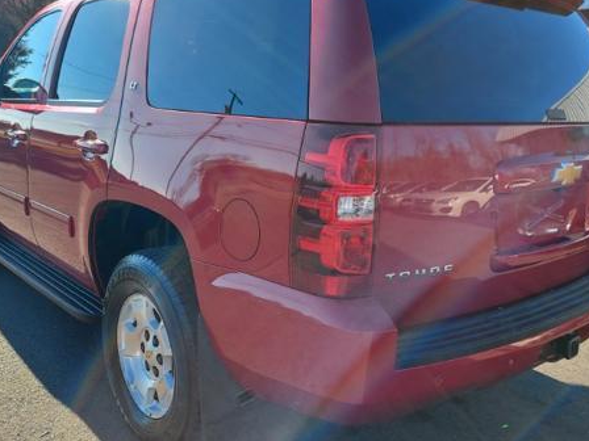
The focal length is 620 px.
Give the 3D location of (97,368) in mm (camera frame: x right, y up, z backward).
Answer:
(-1111, -836, -3567)

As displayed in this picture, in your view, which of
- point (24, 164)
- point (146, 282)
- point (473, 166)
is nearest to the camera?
point (473, 166)

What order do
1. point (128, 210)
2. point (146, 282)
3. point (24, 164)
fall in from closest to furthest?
point (146, 282) < point (128, 210) < point (24, 164)

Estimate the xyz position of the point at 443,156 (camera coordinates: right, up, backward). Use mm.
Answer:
(503, 215, -2086)

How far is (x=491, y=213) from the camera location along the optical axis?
2.26 meters

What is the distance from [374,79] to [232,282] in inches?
33.8

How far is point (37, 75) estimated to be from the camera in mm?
3885

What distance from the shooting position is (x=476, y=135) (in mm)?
2181

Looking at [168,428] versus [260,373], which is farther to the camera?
[168,428]

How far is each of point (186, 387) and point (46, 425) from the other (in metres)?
0.93

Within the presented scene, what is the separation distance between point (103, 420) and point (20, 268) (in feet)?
4.35

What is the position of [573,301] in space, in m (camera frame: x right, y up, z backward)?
(1.18, -0.34, -2.61)

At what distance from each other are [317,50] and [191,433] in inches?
63.2

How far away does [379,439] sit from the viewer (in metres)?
2.93

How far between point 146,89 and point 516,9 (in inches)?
64.2

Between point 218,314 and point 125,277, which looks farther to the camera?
point 125,277

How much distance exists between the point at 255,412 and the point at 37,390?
3.79ft

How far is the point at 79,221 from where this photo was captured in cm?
320

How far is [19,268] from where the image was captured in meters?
3.90

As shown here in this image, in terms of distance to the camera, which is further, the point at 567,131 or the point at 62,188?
the point at 62,188

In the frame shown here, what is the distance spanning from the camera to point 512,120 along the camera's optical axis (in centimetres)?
233

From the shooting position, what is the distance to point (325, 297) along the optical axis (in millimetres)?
1982

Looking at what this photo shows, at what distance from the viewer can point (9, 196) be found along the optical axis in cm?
408
